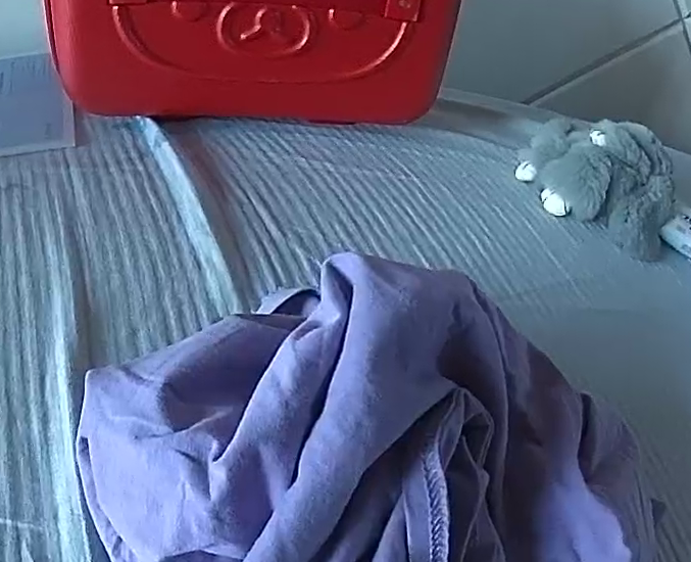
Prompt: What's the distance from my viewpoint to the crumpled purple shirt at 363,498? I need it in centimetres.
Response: 18.6 centimetres.

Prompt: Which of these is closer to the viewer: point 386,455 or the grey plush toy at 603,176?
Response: Point 386,455 is nearer the lens.

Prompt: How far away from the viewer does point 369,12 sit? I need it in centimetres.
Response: It's roughly 43.0 centimetres from the lens.

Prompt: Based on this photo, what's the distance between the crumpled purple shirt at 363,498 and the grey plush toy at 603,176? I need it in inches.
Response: Roughly 15.3 inches.

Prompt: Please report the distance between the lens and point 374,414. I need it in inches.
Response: Approximately 7.1 inches.

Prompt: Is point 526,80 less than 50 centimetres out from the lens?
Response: No

